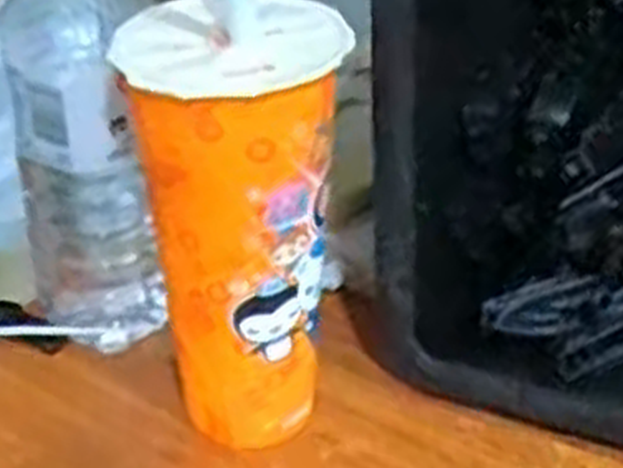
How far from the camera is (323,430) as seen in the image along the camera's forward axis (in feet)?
1.724

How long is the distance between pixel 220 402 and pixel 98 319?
10.5cm

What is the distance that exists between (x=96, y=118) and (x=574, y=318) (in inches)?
8.49

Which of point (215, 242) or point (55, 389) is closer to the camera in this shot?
point (215, 242)

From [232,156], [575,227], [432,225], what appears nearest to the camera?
[232,156]

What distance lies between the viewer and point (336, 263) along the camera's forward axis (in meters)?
0.600

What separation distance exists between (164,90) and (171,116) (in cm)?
1.2

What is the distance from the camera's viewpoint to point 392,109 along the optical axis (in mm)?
472

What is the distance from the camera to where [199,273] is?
1.519ft

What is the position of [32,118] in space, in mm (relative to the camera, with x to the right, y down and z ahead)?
(-123, -51, 519)

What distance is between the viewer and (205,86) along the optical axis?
1.376 feet

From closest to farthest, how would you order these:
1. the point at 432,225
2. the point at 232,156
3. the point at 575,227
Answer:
the point at 232,156 < the point at 575,227 < the point at 432,225

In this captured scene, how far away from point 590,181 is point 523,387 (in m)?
0.093

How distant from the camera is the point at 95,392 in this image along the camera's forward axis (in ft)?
1.792

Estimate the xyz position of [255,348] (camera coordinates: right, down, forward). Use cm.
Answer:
(-2.3, 4.5, 48.4)

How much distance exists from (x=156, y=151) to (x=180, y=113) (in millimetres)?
25

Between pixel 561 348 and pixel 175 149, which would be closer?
pixel 175 149

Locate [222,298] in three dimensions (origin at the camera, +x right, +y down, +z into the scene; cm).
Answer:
(-3.5, 2.5, 46.5)

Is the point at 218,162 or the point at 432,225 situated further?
the point at 432,225

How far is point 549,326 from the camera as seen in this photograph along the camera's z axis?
49.7 centimetres

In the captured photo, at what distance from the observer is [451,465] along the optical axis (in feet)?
1.670

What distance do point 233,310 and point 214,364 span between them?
2.9 cm

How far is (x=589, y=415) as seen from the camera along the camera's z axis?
51.0 cm
